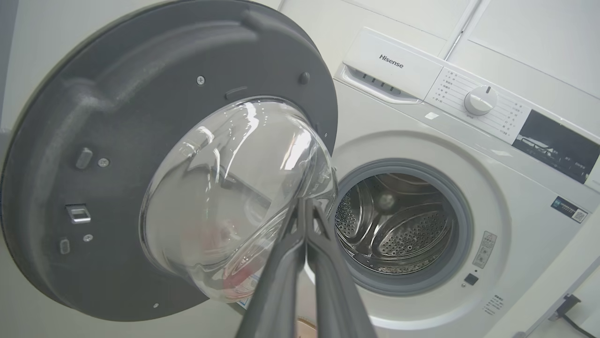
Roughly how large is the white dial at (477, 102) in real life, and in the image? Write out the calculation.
Physical span: about 5.8 cm
Edge pixels: (467, 110), (494, 90)
Apparent span = sqrt((494 - 467)^2 + (110 - 90)^2) = 34 px
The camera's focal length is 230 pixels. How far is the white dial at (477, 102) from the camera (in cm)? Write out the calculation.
Distance = focal length * physical span / apparent span = 230 * 5.8 / 34 = 39.2 cm
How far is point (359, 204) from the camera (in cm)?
56.8
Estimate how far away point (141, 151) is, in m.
0.18
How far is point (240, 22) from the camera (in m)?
0.20
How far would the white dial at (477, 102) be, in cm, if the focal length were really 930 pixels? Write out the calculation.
Distance = focal length * physical span / apparent span = 930 * 5.8 / 34 = 158.6 cm
